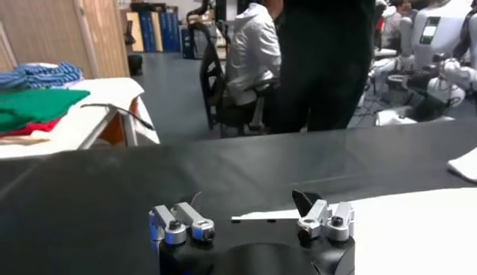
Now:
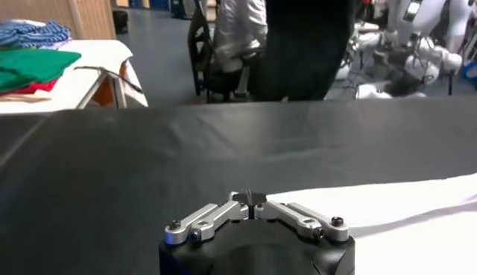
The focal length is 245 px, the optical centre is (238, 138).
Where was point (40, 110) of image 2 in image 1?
[36, 153]
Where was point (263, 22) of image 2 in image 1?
[276, 53]
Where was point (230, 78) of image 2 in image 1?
[244, 110]
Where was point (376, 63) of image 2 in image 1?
[390, 89]
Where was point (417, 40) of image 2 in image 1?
[441, 61]
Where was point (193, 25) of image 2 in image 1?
[205, 60]
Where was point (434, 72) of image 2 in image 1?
[460, 94]
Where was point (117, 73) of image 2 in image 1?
[126, 109]
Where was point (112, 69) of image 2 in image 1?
[121, 106]
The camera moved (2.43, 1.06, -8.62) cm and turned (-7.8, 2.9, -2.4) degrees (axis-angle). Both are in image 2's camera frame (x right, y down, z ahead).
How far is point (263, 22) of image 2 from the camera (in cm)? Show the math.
Same point in image 1: (276, 53)
Lens distortion: small
Without the rotation = (276, 53) rotated by (7.8, -2.9, 2.4) degrees = (270, 16)
Shift in x = 270 − 263 = 7 px, too small to triangulate
Estimated depth ≈ 134.9 cm
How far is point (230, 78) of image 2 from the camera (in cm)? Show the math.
Same point in image 1: (244, 110)
Lens distortion: small
Without the rotation = (244, 110) rotated by (7.8, -2.9, 2.4) degrees = (233, 75)
Shift in x = 233 − 230 = 3 px, too small to triangulate
Estimated depth ≈ 159.8 cm
